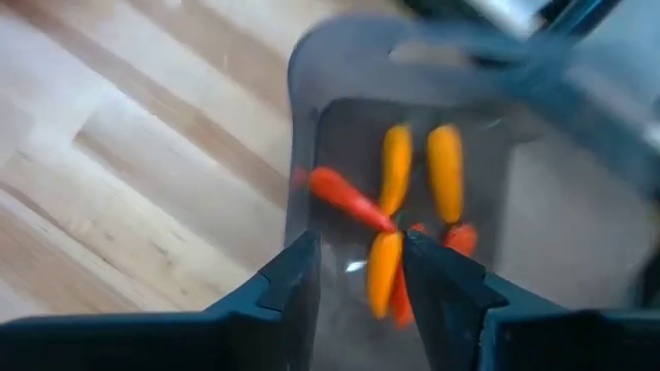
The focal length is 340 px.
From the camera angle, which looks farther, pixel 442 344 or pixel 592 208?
pixel 592 208

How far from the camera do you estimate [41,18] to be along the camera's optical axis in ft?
0.644

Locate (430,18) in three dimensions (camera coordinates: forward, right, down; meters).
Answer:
(0.199, 0.056, -0.101)

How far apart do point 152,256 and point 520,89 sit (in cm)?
24.7

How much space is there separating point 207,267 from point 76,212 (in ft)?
0.281

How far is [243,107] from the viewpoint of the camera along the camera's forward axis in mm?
202

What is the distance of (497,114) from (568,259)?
0.335 feet

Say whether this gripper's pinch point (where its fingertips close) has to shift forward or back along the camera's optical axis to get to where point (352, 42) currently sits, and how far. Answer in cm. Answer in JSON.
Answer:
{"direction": "forward", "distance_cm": 2.1}

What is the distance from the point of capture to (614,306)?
211 mm

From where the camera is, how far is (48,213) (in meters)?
0.200

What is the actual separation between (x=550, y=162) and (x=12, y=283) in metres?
0.337

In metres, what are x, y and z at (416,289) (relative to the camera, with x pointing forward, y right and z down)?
(0.092, 0.022, 0.028)

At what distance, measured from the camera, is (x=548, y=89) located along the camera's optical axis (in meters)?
0.198

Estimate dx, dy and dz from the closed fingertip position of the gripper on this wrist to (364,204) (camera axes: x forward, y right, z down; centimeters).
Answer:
(8.4, 0.6, -0.8)

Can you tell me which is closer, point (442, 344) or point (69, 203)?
point (442, 344)

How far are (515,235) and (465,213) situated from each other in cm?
3.5

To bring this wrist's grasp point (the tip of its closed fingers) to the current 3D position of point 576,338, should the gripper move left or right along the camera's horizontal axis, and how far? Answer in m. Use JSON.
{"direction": "right", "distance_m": 0.019}

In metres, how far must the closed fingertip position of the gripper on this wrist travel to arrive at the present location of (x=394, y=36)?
0.079

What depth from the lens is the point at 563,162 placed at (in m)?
0.208

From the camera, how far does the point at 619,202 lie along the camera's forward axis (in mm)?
210

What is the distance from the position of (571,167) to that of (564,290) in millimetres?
78

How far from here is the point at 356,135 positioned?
0.669 feet

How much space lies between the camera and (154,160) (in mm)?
201

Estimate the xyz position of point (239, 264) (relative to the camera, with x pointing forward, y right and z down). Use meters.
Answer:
(0.204, -0.059, 0.048)
